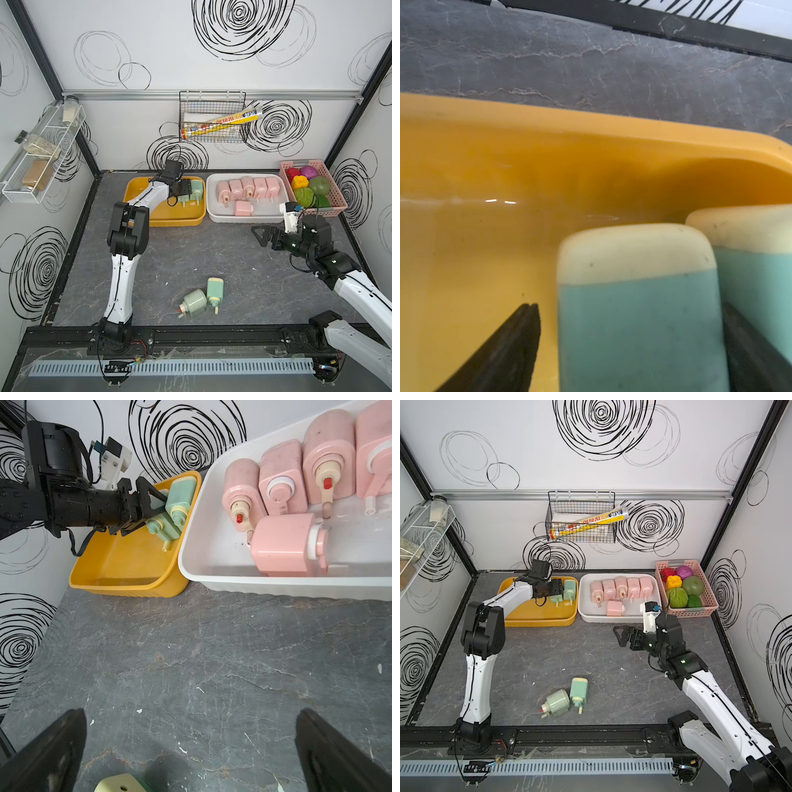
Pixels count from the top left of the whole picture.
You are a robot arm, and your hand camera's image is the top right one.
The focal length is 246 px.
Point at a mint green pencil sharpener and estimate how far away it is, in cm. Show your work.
Position in the image: (640, 317)
Opposite edges: (558, 310), (720, 307)
Span in the image = √((720 - 558)² + (310 - 307)²) = 162 px
Actual span ≈ 5.1 cm
Distance from the camera = focal length · actual span / span in the image = 246 · 5.1 / 162 = 7.7 cm
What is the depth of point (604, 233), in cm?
7.6
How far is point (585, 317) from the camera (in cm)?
6.9
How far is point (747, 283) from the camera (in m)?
0.083
